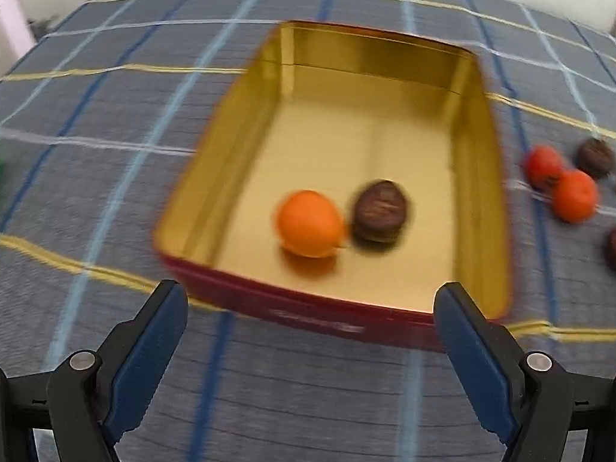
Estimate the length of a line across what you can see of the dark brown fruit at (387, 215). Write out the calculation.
Real size ≈ 3.4 cm
Endpoints: (351, 211), (408, 218)
Apparent size = √((408 - 351)² + (218 - 211)²) = 57 px
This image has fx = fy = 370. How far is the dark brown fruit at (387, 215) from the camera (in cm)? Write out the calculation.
Depth = focal length × real size / apparent size = 370 × 3.4 / 57 = 22.1 cm
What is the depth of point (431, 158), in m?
0.267
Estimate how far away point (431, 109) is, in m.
0.302
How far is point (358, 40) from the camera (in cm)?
30.3
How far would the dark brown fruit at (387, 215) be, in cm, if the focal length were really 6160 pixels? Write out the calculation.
Depth = focal length × real size / apparent size = 6160 × 3.4 / 57 = 367.4 cm
